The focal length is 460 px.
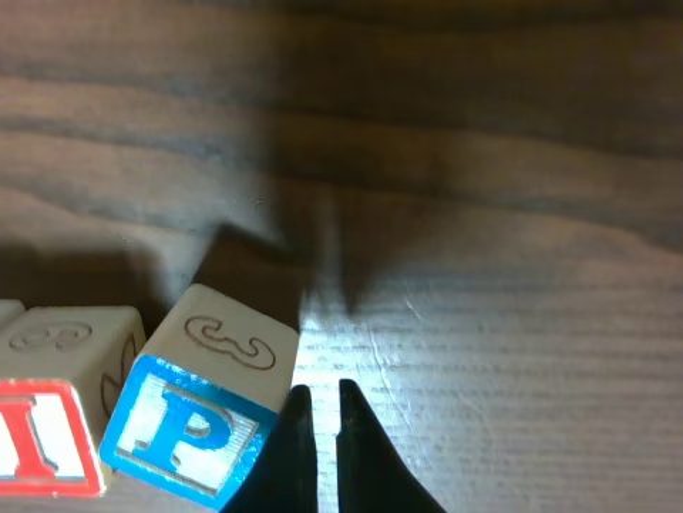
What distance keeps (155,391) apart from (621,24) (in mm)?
110

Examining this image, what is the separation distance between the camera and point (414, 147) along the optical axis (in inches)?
3.81

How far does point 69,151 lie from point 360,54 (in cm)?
6.6

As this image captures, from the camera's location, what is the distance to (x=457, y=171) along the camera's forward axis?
9.8 cm

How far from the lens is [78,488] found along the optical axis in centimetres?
9.3

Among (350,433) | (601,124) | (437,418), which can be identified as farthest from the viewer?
(437,418)

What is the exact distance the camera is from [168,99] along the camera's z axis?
94mm

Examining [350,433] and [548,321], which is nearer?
[350,433]

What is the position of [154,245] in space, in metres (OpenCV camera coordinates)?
(-0.044, -0.003, 0.105)

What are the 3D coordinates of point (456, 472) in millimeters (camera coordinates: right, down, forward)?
(31, 59, 127)

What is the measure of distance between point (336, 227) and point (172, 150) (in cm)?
3.9

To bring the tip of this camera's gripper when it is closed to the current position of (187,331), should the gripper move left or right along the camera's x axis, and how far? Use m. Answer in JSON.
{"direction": "left", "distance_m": 0.025}

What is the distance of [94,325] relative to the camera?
10.2 cm

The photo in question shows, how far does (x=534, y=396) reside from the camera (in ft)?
0.39

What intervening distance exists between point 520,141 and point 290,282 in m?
0.06

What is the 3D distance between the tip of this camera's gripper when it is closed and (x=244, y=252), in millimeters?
40

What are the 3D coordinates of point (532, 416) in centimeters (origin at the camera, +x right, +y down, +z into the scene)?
(4.8, 4.1, 12.0)

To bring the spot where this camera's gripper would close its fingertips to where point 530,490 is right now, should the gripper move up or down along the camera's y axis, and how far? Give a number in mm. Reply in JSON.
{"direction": "down", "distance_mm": 29}

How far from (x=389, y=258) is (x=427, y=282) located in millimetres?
11

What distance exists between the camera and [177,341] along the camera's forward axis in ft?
0.29

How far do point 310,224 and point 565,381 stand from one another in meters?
0.07

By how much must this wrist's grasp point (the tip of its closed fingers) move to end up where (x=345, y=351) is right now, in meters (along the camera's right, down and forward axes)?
(0.007, -0.011, 0.020)

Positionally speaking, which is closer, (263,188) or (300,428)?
(300,428)

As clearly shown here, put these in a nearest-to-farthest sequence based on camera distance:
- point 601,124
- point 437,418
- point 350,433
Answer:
point 350,433 → point 601,124 → point 437,418

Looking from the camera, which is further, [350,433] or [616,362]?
[616,362]

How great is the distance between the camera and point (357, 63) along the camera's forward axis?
0.09m

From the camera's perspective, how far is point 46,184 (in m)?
0.10
